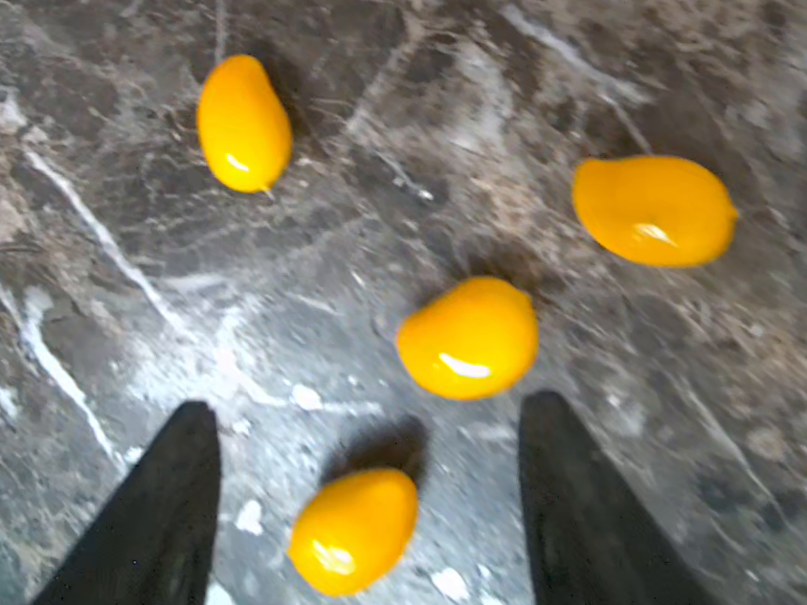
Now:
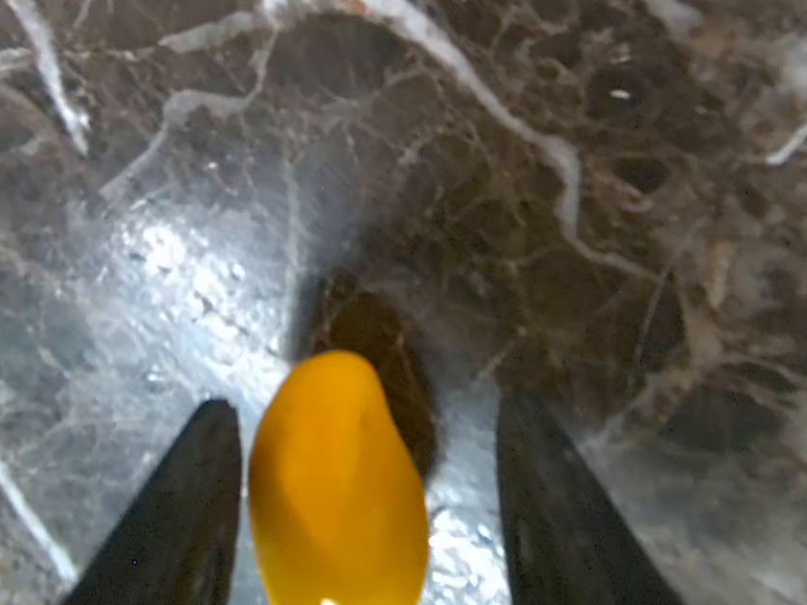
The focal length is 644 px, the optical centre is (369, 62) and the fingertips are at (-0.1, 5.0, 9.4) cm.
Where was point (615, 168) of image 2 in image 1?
out of view
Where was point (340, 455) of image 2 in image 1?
[243, 95]
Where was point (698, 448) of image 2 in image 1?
[419, 81]
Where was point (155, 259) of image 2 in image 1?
[152, 44]
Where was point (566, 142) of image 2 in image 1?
out of view
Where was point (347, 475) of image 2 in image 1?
[247, 104]
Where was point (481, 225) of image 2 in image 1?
out of view
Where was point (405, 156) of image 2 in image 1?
out of view
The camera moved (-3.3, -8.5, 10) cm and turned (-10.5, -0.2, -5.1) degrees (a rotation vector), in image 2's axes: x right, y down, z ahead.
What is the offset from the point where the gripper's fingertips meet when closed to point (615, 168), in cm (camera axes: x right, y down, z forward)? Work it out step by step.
In image 1: out of view, so can't triangulate
Estimated depth: about 9.8 cm
Right of the camera = (x - centre x) * depth / focal length = (615 - 369) * 9.8 / 644 = 3.7 cm
Down from the camera = (y - centre y) * depth / focal length = (168 - 62) * 9.8 / 644 = 1.6 cm
From the fingertips = (right, down, depth) - fingertips = (3.7, 1.6, 9.8) - (-0.1, 5.0, 9.4) = (3.8, -3.4, 0.4) cm
Between the fingers? no
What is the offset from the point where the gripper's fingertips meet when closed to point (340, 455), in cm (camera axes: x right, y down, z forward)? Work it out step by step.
In image 1: (243, 95)
Lens distortion: small
Corrected for the turn = (243, 95) rotated by (10.5, 0.2, 5.1) degrees = (247, -35)
Parallax in y = -35 - 455 = -490 px
Pixels from centre = -35 - 62 = -97 px
Depth = (focal length * move down - pixels from centre * move ahead) / parallax = (644 * (-8.5) - (-97) * 10) / (-490) = (-5474 - (-970)) / (-490) = -4504 / (-490) = 9.2 cm
Right of the camera: about -0.4 cm
Down from the camera: about 5.2 cm
From the fingertips = (right, down, depth) - fingertips = (-0.4, 5.2, 9.2) - (-0.1, 5.0, 9.4) = (-0.3, 0.2, -0.2) cm
Between the fingers? yes
